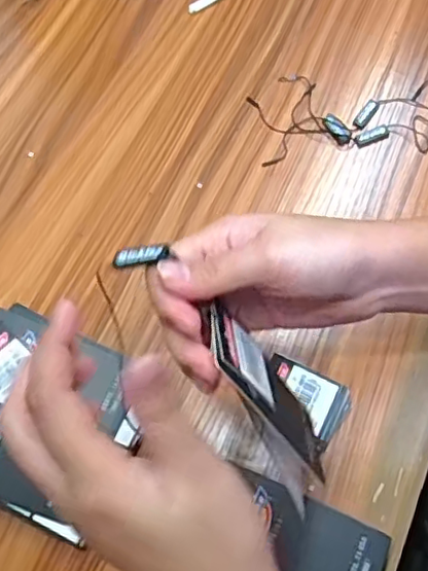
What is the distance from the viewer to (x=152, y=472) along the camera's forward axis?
0.813 ft

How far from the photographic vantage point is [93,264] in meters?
0.480

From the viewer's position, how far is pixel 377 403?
0.424 metres

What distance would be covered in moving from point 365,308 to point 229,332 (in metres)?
0.068

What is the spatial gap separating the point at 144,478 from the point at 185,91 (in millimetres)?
351

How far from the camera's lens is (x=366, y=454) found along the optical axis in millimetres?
414

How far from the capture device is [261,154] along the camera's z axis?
0.486 metres

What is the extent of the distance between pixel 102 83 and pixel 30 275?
167mm

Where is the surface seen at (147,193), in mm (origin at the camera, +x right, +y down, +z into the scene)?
(-50, -73, 485)

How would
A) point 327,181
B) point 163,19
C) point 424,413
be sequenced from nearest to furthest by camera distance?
point 424,413 < point 327,181 < point 163,19

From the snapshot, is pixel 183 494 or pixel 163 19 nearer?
pixel 183 494

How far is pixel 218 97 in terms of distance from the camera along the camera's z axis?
0.505 m

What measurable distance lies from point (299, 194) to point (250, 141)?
62 mm

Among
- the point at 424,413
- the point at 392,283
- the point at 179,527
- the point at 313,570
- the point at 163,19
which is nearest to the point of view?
the point at 179,527

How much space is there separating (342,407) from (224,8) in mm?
357

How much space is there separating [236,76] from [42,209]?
190 millimetres

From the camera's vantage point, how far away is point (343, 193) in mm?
471

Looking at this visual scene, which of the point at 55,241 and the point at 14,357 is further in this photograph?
the point at 55,241

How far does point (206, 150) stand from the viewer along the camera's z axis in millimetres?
490

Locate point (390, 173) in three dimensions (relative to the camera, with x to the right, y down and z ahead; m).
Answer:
(0.140, -0.089, 0.469)

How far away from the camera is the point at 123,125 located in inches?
19.70

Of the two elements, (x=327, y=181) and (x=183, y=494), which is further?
(x=327, y=181)

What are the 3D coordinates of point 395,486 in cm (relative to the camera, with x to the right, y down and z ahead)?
(11.7, 12.6, 40.2)
